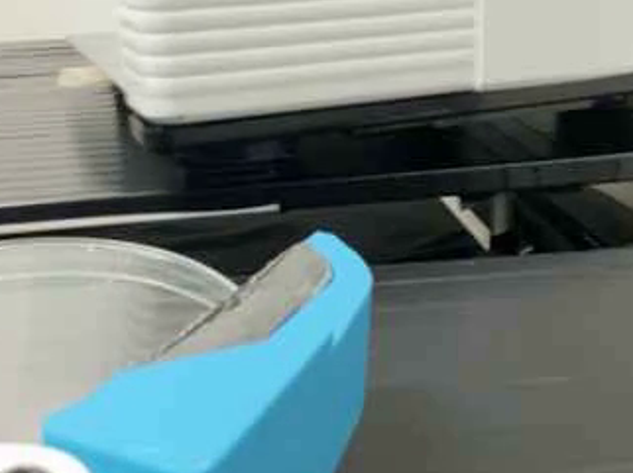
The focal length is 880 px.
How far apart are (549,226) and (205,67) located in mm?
381

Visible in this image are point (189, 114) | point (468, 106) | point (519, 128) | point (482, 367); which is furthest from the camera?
point (519, 128)

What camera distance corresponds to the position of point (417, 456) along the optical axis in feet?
0.604

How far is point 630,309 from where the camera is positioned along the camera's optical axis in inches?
9.59

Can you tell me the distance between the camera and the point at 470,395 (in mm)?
207

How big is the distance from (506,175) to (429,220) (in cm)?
40.5

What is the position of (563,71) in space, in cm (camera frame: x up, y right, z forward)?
(6.4, 9.6, 34.2)

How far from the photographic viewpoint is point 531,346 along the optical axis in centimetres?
22.6

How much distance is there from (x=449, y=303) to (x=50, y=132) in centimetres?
30.4

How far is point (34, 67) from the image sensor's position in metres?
0.708

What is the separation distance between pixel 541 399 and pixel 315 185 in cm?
19.0

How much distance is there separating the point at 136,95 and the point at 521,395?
174mm

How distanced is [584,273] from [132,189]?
19.6 centimetres

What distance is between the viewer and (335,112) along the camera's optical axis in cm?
33.0

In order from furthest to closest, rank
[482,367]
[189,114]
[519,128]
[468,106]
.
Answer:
[519,128]
[468,106]
[189,114]
[482,367]

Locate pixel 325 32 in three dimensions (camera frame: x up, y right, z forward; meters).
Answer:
(0.071, 0.003, 0.304)

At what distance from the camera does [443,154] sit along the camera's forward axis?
406mm

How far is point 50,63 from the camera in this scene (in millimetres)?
726

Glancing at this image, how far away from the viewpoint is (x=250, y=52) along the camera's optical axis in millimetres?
298

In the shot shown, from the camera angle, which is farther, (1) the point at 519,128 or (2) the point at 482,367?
(1) the point at 519,128

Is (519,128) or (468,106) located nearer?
(468,106)

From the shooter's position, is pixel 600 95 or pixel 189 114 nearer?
pixel 189 114

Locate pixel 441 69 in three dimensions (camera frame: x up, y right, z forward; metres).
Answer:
(0.062, 0.046, 0.324)
